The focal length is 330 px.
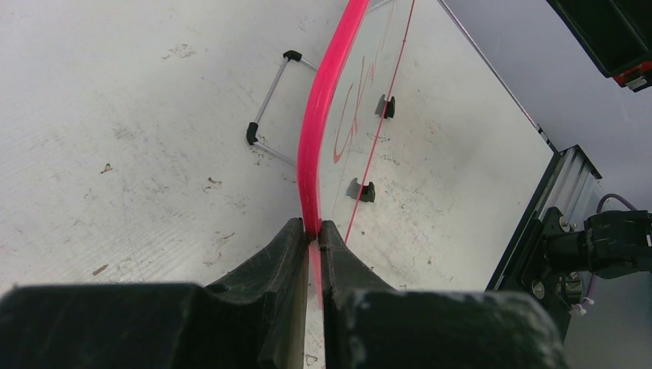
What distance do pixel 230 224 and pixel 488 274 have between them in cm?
38.5

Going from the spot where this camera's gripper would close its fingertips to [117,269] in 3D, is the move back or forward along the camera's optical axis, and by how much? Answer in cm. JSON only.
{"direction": "forward", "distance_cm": 13.8}

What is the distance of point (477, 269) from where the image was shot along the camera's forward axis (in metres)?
0.487

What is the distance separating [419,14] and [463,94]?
0.165 m

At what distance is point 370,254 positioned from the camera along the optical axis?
410mm

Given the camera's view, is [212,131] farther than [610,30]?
Yes

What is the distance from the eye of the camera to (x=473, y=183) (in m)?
0.536

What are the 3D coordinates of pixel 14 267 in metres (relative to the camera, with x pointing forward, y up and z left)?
(0.258, -0.061, 0.242)

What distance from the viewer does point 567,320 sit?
0.539 meters

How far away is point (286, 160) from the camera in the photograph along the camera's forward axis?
39.1 cm

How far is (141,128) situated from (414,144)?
14.15 inches

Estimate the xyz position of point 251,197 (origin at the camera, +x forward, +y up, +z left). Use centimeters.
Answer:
(36.0, -0.9, 7.9)

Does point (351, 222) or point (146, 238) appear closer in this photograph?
point (146, 238)

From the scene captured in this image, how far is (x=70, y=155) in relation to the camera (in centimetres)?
29.5

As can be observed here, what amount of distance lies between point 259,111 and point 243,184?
93 millimetres

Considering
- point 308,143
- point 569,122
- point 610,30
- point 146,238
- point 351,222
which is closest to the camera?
point 308,143

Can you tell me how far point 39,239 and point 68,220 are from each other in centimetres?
2.4

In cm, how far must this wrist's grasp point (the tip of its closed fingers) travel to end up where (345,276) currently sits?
6.7

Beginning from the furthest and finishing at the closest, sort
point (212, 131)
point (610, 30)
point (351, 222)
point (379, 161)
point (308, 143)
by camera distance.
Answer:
point (379, 161) > point (351, 222) > point (212, 131) > point (610, 30) > point (308, 143)

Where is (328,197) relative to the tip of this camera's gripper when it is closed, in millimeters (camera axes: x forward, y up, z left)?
(254, 6, -11)

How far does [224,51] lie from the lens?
0.396m

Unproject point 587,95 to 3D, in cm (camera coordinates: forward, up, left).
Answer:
(65.1, 18.4, -52.1)

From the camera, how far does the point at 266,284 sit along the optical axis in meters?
0.077

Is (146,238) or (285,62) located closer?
(146,238)

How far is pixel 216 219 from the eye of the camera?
337 millimetres

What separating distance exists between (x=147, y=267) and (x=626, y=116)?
0.843 m

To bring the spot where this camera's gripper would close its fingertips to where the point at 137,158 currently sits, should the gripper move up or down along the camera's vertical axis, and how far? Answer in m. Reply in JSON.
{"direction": "up", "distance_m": 0.046}
